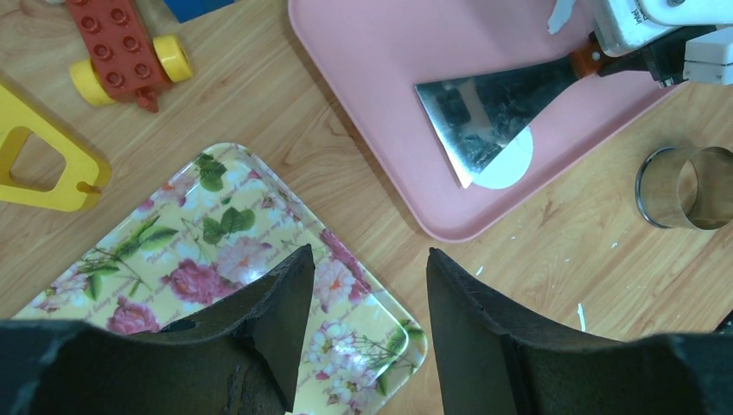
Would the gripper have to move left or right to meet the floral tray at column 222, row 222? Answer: Left, no doubt.
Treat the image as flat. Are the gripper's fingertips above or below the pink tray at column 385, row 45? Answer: The gripper's fingertips appear below the pink tray at column 385, row 45 in the image.
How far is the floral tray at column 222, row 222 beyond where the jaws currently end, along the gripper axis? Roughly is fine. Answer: Around 7 centimetres to go.
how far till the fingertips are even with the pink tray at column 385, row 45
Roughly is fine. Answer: Still 18 centimetres.
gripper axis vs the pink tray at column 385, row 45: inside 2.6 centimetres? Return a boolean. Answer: True
